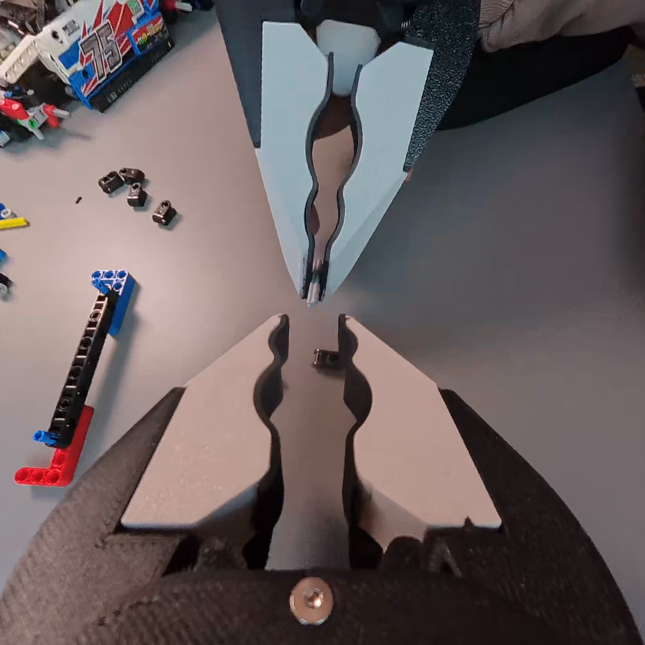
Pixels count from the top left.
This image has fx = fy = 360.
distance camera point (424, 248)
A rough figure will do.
around 21 centimeters
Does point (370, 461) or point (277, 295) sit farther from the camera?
point (277, 295)
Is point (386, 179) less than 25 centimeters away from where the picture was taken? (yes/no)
yes
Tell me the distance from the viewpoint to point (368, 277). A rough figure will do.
around 21 centimeters
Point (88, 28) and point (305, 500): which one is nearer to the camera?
point (305, 500)
